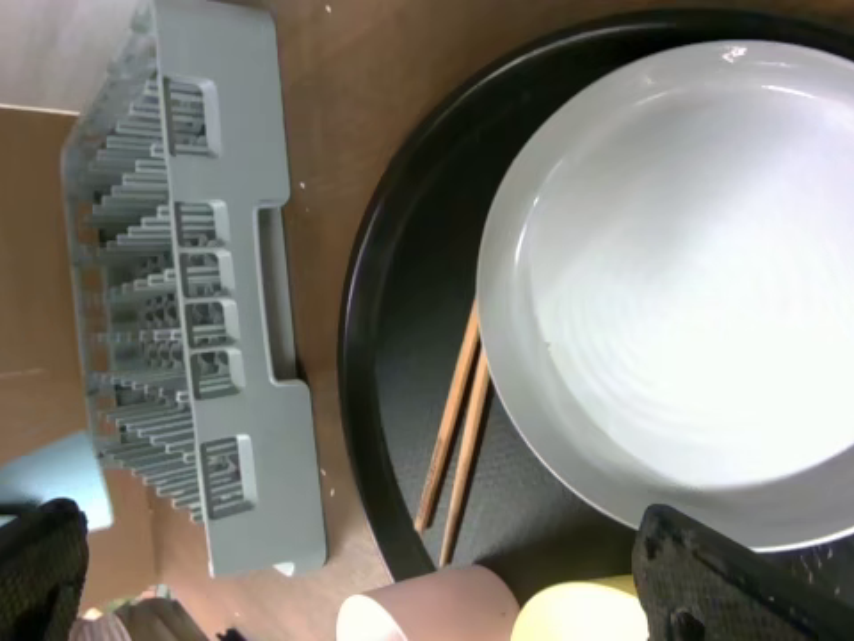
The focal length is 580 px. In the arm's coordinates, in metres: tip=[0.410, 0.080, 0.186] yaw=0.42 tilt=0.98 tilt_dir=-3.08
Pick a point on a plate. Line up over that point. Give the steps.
Plate: at (705, 266)
Spot straight below the gripper: (788, 378)
Gap right in the picture ≈ -0.031 m
Gap up in the picture ≈ 0.039 m
Picture right, in the arm's axes = (cos(yaw), sin(yaw)) = (cos(0.42), sin(0.42)) = (0.913, 0.408)
Picture up, in the arm's axes = (-sin(yaw), cos(yaw)) = (-0.408, 0.913)
Move = gap right * picture right + gap up * picture up = -0.031 * (0.913, 0.408) + 0.039 * (-0.408, 0.913) = (-0.044, 0.023) m
Target = tip + move = (0.410, 0.080) + (-0.044, 0.023) = (0.366, 0.103) m
Length of the move = sqrt((-0.044)^2 + 0.023^2) = 0.050 m
Lined up to begin with (within 0.02 m)? 0.050 >= 0.02, so no
